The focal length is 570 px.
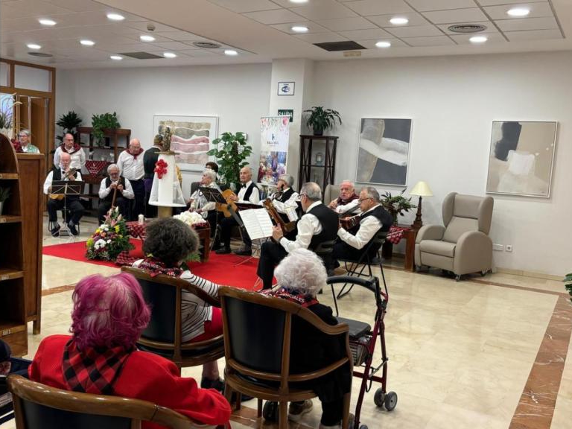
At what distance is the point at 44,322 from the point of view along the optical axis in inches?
187

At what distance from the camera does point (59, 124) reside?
12.0 m

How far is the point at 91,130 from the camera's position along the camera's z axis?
11794mm

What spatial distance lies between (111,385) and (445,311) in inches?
195

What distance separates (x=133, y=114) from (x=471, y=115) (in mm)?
6746

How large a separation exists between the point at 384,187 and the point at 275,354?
6.93 metres

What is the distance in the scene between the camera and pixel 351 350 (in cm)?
301

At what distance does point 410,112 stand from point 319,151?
1612mm

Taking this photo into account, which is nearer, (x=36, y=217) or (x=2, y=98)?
(x=36, y=217)

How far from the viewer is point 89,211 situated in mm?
11538

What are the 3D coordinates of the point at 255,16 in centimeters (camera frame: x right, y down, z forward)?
(-36, -229, 656)

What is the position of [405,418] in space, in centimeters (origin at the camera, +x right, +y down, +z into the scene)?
(71, 122, 344)

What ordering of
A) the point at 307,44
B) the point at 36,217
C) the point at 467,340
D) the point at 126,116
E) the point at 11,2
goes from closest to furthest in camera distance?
the point at 36,217
the point at 467,340
the point at 11,2
the point at 307,44
the point at 126,116

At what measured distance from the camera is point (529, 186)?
325 inches

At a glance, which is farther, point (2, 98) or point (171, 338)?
point (2, 98)

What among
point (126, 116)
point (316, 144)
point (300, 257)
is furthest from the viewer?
point (126, 116)

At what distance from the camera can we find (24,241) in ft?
13.1

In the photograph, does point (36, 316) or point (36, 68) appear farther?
point (36, 68)

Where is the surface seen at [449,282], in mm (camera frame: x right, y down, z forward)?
(2121, 887, 7523)

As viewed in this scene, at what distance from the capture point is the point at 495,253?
28.1 feet

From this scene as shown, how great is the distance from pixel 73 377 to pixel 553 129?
26.1 feet

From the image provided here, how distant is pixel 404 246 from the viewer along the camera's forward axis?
907cm

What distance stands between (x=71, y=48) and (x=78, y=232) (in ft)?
10.6
